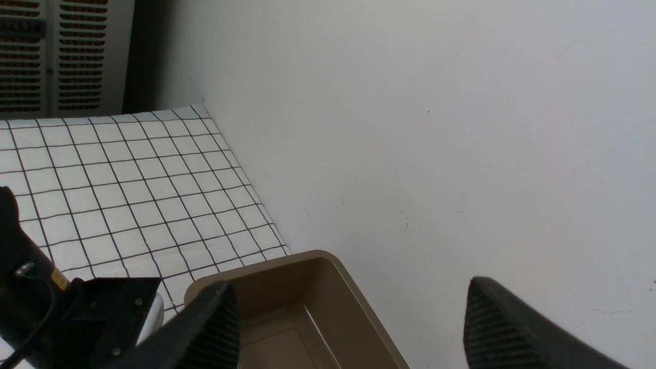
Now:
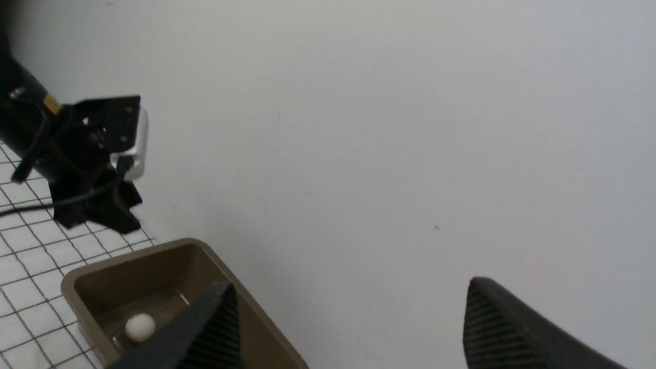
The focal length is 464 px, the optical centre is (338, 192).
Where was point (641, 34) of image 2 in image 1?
out of view
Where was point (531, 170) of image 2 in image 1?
out of view
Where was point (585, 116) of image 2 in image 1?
out of view
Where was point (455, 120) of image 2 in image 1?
out of view
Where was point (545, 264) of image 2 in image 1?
out of view
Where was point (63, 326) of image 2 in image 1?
out of view
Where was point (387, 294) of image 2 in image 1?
out of view
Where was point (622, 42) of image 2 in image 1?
out of view
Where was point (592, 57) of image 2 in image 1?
out of view
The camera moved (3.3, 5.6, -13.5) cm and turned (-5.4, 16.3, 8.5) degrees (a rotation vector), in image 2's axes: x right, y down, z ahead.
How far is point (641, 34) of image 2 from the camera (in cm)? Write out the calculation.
In image 1: out of view, so can't triangulate
Depth ≈ 35.8 cm
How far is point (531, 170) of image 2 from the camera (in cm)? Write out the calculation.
In image 1: out of view, so can't triangulate
Depth ≈ 41.9 cm
